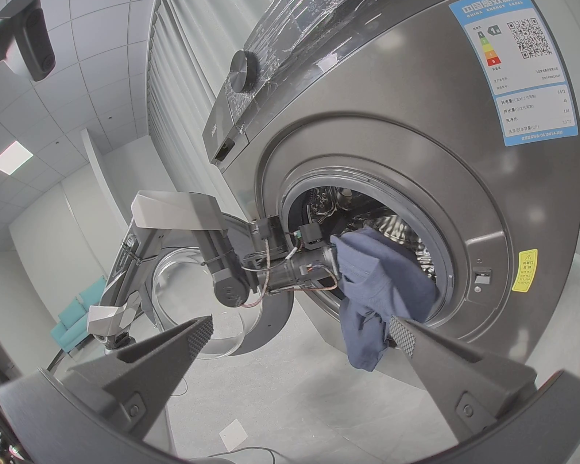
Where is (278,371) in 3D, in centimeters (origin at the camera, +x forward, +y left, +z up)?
(66.2, 5.0, -56.3)

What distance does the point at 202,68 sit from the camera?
3.249 ft

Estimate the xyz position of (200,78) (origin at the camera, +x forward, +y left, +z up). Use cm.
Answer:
(106.7, 67.3, 112.2)

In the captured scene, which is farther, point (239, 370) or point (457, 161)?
point (239, 370)

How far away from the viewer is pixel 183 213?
247mm

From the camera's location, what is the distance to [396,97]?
0.391 feet

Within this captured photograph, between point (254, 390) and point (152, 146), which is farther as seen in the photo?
point (152, 146)

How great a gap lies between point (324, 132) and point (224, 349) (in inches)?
21.10

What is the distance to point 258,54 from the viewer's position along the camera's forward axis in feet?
0.575

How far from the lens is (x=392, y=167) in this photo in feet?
0.553

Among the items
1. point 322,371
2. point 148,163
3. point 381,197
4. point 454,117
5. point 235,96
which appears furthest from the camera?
point 148,163

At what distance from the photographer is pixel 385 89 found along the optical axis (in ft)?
0.395

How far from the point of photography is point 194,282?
17.49 inches

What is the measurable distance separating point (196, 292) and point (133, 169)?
4.153m

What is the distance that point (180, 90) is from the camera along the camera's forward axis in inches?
54.82

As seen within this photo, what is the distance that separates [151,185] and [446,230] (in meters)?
4.416

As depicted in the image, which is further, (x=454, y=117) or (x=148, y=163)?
(x=148, y=163)

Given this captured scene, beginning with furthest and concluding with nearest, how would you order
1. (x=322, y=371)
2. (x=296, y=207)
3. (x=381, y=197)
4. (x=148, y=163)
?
(x=148, y=163) → (x=322, y=371) → (x=296, y=207) → (x=381, y=197)

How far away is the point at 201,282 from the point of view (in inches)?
17.55

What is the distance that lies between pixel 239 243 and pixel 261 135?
9.59 inches

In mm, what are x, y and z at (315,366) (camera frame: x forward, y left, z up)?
(615, -91, -503)

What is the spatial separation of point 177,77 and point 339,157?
2072 mm

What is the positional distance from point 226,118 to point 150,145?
4.325 m
